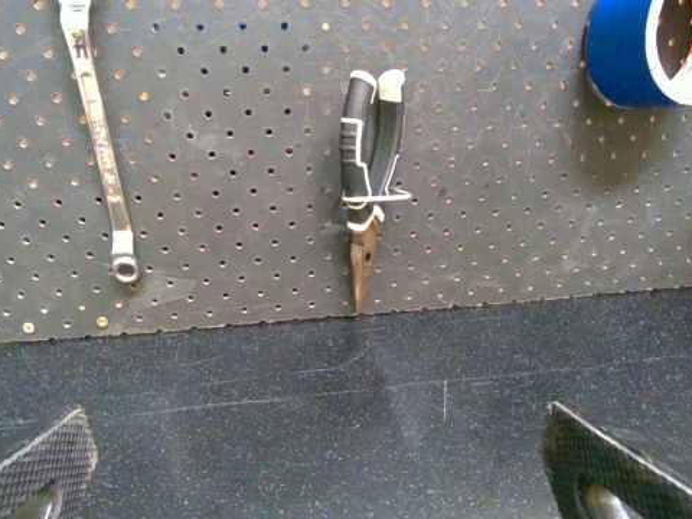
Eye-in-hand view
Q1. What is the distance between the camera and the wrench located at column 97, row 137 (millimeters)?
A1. Roughly 276 mm

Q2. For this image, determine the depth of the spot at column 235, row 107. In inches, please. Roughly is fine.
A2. Roughly 12 in

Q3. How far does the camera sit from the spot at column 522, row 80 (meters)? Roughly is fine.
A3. Roughly 0.33 m

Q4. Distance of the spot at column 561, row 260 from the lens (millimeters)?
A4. Roughly 395 mm

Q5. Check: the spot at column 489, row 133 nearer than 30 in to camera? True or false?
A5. True

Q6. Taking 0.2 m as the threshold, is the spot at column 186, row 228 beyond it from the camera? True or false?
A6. True

